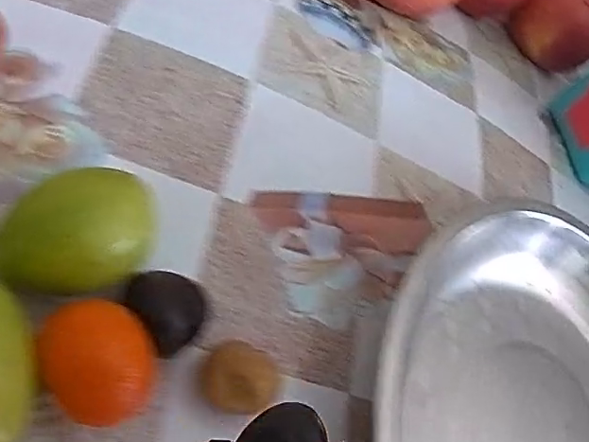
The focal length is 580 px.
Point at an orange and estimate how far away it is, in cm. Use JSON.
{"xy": [97, 362], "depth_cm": 15.1}
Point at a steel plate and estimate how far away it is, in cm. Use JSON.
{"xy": [528, 396], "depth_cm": 26.3}
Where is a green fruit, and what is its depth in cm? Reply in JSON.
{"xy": [71, 238], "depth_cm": 15.9}
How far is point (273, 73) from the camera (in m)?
0.254
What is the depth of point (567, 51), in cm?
36.0
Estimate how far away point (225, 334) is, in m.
0.205
